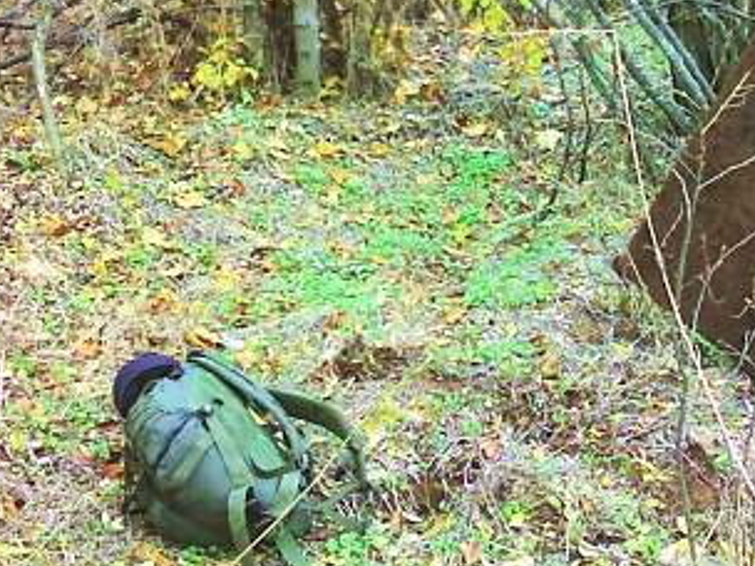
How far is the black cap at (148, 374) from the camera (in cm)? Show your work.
Edge pixels: (115, 408), (174, 357)
Actual size ≈ 21.2 cm
Size in pixels = sqrt((174 - 115)^2 + (408 - 357)^2) = 78 px
Focal length ≈ 1210 px
Depth = focal length * actual size / size in pixels = 1210 * 21.2 / 78 = 328.9 cm
